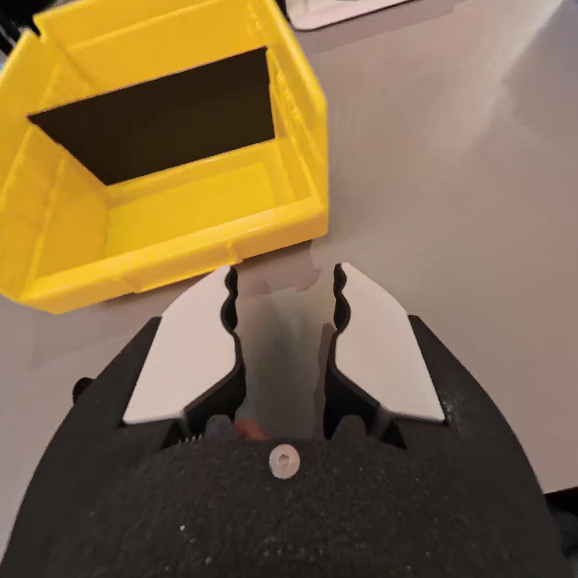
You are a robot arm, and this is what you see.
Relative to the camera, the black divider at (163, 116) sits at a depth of 8.6 inches.
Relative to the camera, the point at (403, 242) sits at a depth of 7.5 inches.
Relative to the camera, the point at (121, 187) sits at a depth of 10.5 inches.
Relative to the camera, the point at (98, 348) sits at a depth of 7.7 inches.
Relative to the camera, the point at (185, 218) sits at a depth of 9.3 inches.
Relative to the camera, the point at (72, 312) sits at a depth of 8.4 inches.
